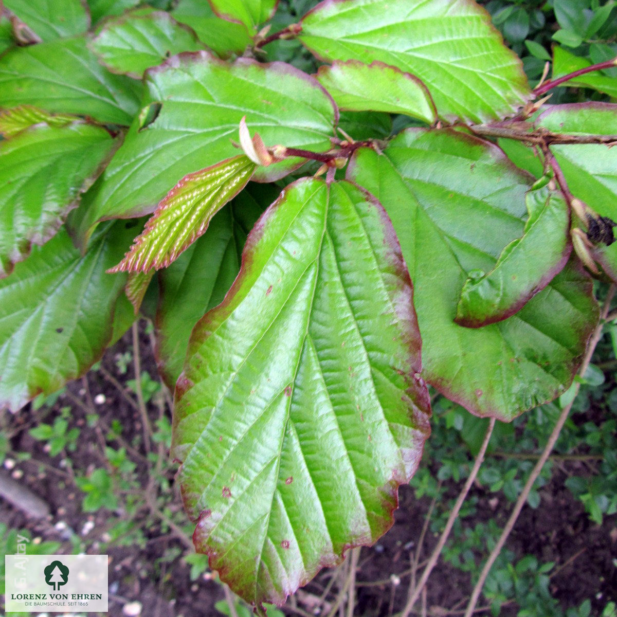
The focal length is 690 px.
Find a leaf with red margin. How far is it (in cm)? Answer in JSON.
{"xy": [302, 394], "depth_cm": 17.6}
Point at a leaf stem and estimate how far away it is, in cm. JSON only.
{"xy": [280, 34], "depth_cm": 21.1}
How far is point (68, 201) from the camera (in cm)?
19.8
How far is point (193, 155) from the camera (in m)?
0.188
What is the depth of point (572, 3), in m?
0.223
